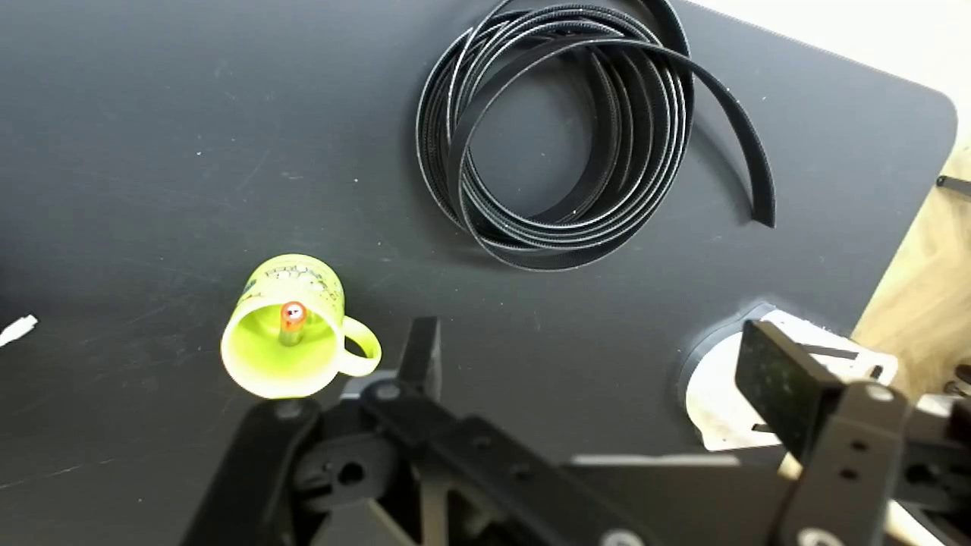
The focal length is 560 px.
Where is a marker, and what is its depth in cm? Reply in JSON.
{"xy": [291, 312], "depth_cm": 44.1}
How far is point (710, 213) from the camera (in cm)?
56.1
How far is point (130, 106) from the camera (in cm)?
41.4
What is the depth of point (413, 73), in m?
0.448
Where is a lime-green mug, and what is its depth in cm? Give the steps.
Location: (281, 370)
Edge pixels: (251, 275), (322, 387)
Size in the image = √((322 - 251)² + (387 - 275)²) = 133 px
Real size ≈ 10.8 cm
Depth = focal length × real size / size in the image = 560 × 10.8 / 133 = 45.5 cm
